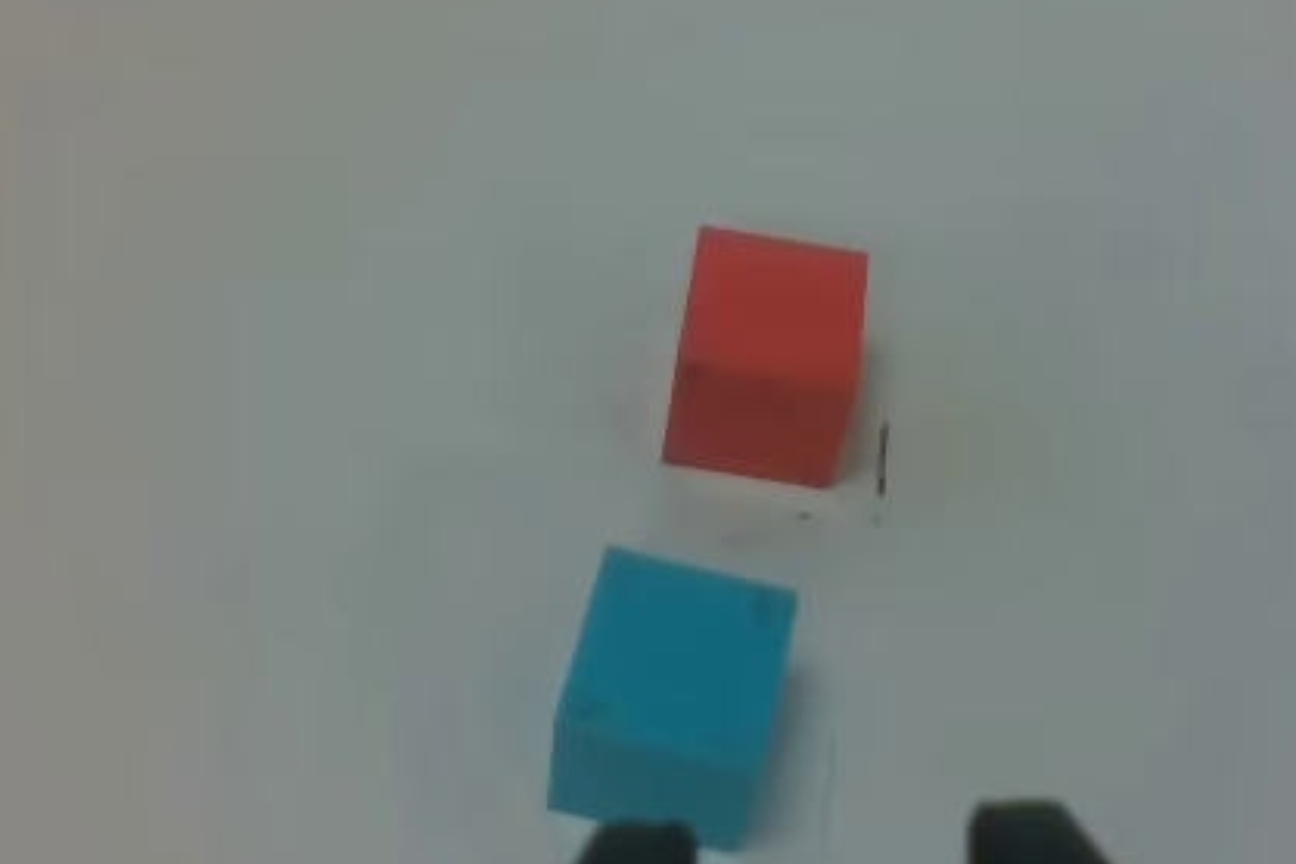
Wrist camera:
the red block @ x=769, y=349 width (centimeters): 4
